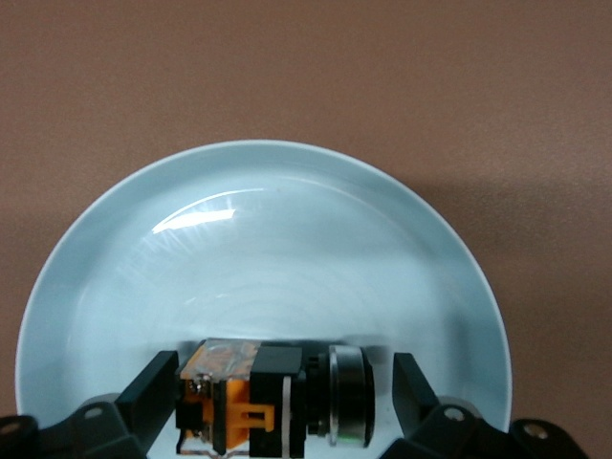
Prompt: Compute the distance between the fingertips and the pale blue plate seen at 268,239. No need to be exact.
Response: 6 centimeters

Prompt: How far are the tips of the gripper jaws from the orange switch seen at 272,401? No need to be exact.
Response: 4 centimeters

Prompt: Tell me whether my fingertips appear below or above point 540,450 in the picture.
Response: above

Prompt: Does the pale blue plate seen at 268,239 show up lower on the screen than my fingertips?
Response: no

